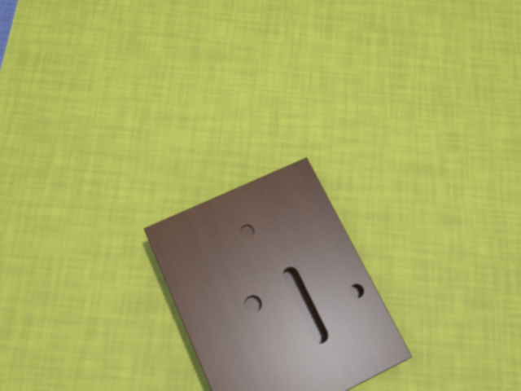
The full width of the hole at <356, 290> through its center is 0.007m.
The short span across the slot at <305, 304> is 0.008m.
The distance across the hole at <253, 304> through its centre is 0.008m.
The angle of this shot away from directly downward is 18°.
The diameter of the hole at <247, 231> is 0.007m.
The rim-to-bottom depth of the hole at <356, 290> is 0.009m.
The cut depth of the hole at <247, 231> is 0.003m.
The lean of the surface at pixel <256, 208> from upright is 90°.
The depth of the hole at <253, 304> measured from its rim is 0.008m.
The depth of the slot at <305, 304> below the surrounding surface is 0.014m.
